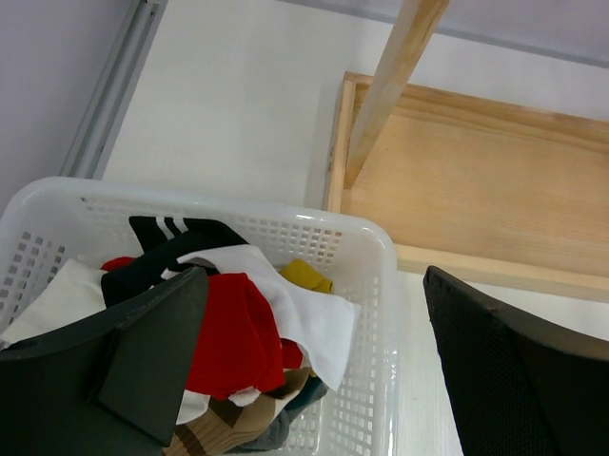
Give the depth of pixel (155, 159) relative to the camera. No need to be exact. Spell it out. forty-six centimetres
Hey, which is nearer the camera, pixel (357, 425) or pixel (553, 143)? pixel (357, 425)
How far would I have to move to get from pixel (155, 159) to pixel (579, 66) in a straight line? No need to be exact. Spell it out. sixty-seven centimetres
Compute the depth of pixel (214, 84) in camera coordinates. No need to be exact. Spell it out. fifty-one centimetres
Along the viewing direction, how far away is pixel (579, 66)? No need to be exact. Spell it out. sixty centimetres
